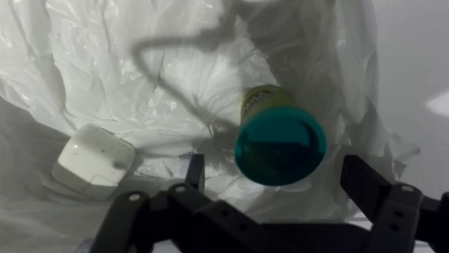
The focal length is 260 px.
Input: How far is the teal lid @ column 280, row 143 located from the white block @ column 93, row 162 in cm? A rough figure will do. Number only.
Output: 13
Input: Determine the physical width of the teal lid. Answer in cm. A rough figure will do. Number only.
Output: 5
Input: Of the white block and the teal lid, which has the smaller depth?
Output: teal lid
